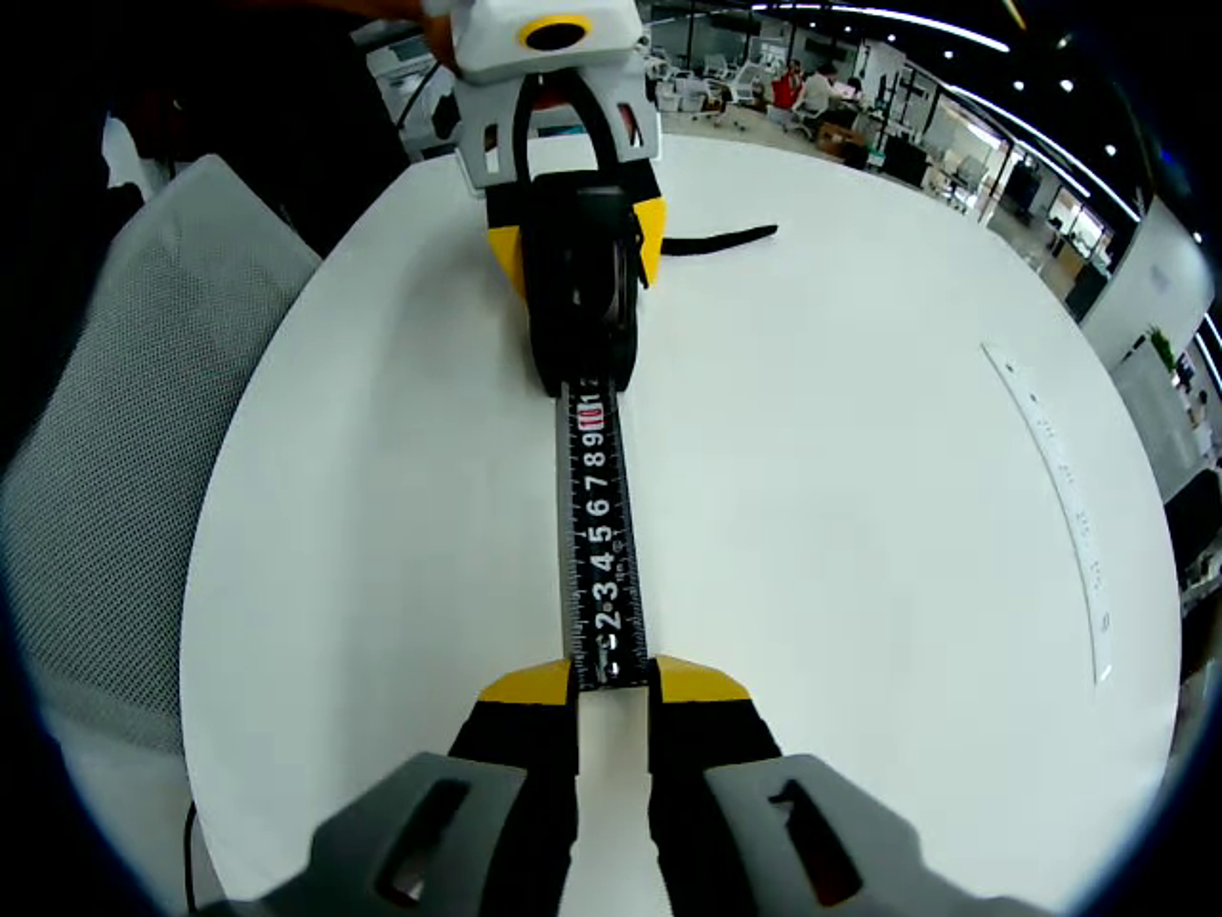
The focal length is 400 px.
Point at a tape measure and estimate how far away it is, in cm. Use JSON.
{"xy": [600, 583], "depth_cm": 12.1}
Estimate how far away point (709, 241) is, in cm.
23.7
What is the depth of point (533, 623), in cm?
13.2
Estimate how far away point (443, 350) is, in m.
0.194
